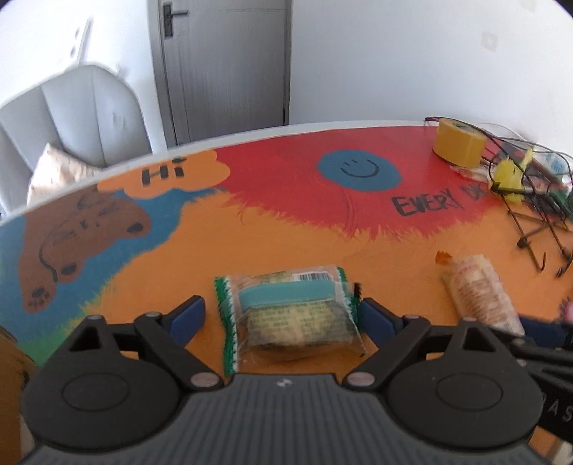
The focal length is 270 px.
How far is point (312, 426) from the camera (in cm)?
4.5
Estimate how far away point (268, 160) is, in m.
0.29
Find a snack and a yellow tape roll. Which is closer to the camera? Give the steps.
Snack: pixel (293, 313), depth ≈ 13.5 cm
Yellow tape roll: pixel (458, 142), depth ≈ 29.1 cm
Comparison: 13.5 < 29.1
Answer: snack
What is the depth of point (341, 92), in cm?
113.7
